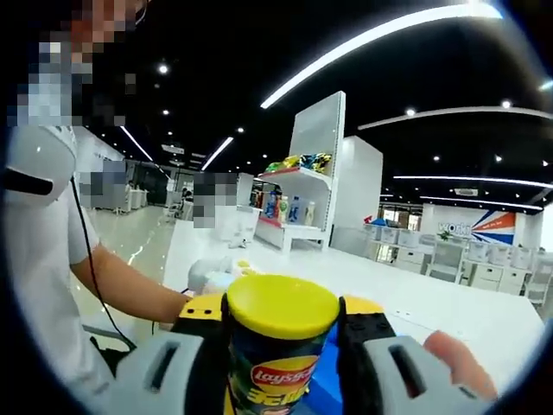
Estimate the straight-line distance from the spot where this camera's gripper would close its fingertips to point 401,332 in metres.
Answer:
0.417

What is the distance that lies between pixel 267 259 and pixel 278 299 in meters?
0.796

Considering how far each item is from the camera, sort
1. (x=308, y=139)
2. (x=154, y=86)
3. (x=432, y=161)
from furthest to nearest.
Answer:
1. (x=432, y=161)
2. (x=154, y=86)
3. (x=308, y=139)

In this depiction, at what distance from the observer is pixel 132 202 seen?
461.1 centimetres

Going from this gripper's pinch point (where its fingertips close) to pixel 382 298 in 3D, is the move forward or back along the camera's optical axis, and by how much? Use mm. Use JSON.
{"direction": "forward", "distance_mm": 393}

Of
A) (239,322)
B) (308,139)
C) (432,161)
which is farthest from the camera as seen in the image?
(432,161)

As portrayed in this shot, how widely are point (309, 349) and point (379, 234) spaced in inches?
109.62

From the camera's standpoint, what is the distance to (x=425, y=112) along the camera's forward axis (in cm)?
178.5

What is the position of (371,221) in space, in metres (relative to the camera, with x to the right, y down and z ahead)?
(1.450, 0.225, 2.832)

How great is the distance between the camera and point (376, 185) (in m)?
3.246

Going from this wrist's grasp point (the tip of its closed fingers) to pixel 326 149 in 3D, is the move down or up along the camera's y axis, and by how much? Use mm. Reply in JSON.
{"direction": "up", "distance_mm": 528}

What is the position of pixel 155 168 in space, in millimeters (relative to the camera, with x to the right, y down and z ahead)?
(-5144, -1592, 5735)

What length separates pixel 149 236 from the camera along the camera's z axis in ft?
10.006

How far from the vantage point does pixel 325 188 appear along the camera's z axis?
130.5 cm

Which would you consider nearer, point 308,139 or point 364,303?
point 364,303

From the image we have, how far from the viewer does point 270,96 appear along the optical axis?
7.295 ft

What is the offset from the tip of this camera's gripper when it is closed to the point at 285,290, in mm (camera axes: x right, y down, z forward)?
(-12, -6, -25)

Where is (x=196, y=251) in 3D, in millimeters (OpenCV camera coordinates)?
(-417, 199, 760)

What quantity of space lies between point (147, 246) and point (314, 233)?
3015 mm

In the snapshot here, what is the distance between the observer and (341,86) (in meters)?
2.159

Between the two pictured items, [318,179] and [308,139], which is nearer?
[318,179]

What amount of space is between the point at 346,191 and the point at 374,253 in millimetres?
1093

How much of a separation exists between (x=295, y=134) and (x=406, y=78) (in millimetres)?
1730

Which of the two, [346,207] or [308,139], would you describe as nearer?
[308,139]

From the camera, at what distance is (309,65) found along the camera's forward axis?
148.5 centimetres

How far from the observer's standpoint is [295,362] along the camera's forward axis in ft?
0.228

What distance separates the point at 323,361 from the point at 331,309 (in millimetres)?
265
